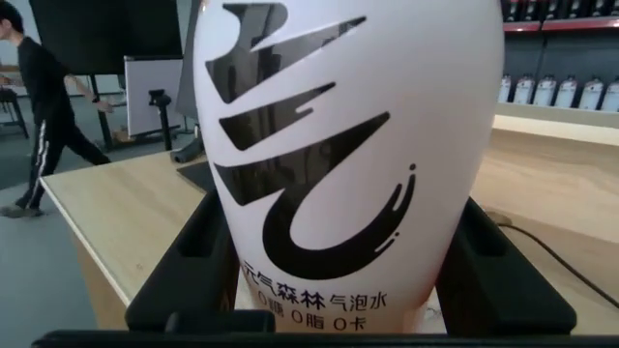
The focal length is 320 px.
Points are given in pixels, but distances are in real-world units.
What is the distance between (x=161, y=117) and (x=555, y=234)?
1.072 m

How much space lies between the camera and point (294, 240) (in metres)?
0.069

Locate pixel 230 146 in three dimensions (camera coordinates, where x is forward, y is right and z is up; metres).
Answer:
(0.066, -0.016, 0.005)

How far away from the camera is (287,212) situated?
6.7 cm

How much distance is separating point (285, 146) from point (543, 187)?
52.4 centimetres

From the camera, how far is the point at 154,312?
6.3 cm

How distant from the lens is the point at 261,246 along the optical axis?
0.245ft

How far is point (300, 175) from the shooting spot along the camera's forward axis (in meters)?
0.062

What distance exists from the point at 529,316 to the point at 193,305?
68 mm

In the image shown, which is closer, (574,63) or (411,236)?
(411,236)

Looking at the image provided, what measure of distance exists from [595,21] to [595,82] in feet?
0.915

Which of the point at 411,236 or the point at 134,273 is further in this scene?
the point at 134,273

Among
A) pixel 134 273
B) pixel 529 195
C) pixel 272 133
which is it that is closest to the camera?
pixel 272 133

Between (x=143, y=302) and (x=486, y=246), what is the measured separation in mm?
85

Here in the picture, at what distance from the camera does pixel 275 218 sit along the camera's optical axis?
6.9cm

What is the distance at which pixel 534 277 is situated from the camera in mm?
73

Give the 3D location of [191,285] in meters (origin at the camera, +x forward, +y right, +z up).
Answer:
(0.070, -0.026, -0.025)

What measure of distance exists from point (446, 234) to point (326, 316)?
36 mm

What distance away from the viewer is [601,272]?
0.379 meters

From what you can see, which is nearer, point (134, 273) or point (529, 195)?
point (134, 273)

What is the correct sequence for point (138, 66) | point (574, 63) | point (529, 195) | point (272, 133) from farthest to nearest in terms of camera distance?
point (574, 63), point (138, 66), point (529, 195), point (272, 133)

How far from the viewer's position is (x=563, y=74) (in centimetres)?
151.8

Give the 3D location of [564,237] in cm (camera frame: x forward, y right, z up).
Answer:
(44.6, 36.3, -9.2)
